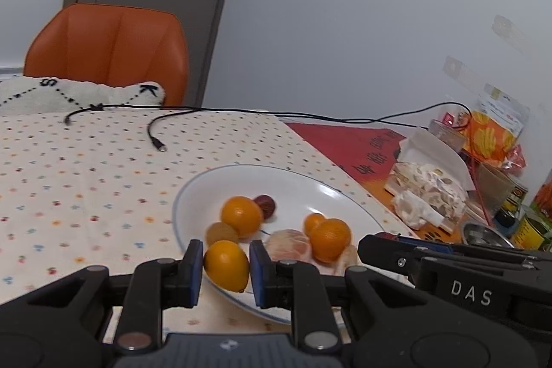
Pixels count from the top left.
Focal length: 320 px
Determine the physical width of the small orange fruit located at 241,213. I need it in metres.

0.038 metres.

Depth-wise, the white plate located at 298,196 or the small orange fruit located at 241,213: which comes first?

The small orange fruit.

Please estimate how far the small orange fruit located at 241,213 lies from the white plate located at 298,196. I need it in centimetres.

9.9 centimetres.

